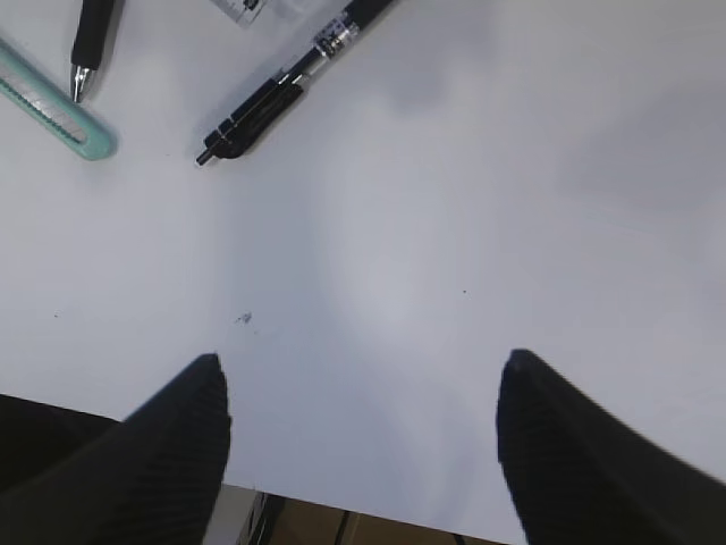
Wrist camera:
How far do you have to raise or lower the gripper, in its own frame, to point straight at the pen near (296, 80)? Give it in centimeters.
The gripper's vertical error to the pen near (296, 80), expressed in its own frame, is 4.0 cm up.
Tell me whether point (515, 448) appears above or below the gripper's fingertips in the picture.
In the picture, point (515, 448) is below the gripper's fingertips.
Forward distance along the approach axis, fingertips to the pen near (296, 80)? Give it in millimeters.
156 mm in the pointing direction.
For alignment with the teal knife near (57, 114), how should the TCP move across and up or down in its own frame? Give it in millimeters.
It's 132 mm left and 26 mm up in the gripper's frame.
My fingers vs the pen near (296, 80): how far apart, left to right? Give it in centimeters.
2.5 cm left, more or less.
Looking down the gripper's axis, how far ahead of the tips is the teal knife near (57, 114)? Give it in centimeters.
Approx. 15.7 cm.
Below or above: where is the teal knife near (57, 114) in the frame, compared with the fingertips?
In the frame, the teal knife near (57, 114) is above the fingertips.
